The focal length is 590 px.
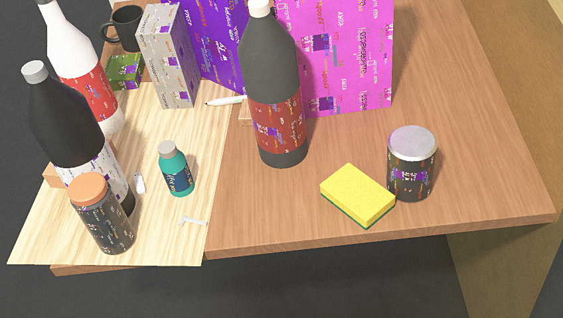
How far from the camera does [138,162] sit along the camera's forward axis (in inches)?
42.36

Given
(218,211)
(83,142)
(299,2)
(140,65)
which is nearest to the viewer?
(83,142)

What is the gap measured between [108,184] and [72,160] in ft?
0.202

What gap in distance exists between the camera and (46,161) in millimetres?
2134

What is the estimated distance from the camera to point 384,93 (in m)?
1.068

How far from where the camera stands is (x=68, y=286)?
1770 mm

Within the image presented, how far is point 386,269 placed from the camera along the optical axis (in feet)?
5.517

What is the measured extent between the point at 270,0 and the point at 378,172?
0.578 meters

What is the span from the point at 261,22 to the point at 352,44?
0.208 metres

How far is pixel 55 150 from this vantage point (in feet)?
2.760

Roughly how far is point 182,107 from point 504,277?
2.424 feet

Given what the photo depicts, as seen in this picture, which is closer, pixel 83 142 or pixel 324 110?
pixel 83 142

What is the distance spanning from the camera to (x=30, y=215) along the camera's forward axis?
102.2 cm

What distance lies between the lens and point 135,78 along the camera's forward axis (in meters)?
1.200

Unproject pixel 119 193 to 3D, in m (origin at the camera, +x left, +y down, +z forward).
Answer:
(0.262, 0.055, 0.954)

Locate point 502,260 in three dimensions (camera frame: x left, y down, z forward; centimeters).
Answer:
(-45.4, 20.9, 121.0)

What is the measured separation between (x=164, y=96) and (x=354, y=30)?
0.397 metres

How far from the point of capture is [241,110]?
1107 millimetres

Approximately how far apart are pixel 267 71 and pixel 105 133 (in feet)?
1.372

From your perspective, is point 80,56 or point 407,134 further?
point 80,56

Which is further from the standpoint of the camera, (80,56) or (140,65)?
(140,65)

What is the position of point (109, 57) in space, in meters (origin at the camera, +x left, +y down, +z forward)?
(0.365, -0.217, 1.251)

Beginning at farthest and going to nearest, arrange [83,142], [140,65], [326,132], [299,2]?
[140,65], [326,132], [299,2], [83,142]
